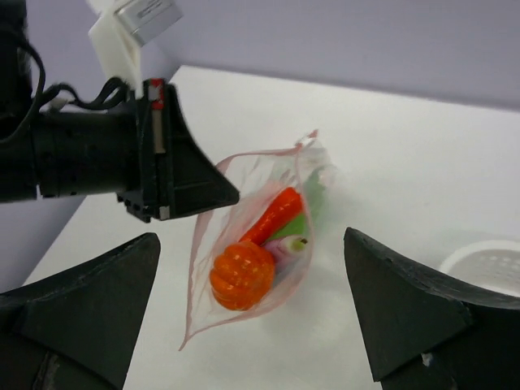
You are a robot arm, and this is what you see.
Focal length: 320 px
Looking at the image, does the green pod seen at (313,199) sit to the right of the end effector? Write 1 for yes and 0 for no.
1

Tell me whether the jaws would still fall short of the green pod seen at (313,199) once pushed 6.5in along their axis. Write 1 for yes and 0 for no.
1

